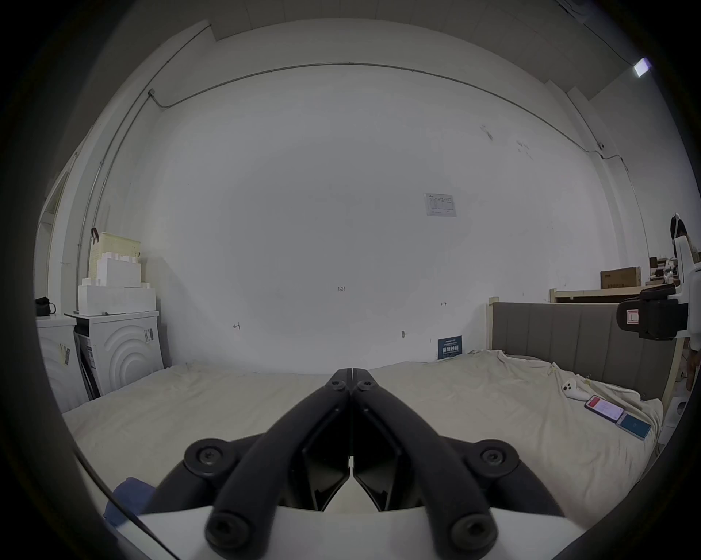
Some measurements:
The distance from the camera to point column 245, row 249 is 44.5 inches.
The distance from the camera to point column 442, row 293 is 46.6 inches.
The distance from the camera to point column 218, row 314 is 43.2 inches.
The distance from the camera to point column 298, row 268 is 44.9 inches.
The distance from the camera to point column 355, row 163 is 47.4 inches.
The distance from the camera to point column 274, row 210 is 45.3 inches.
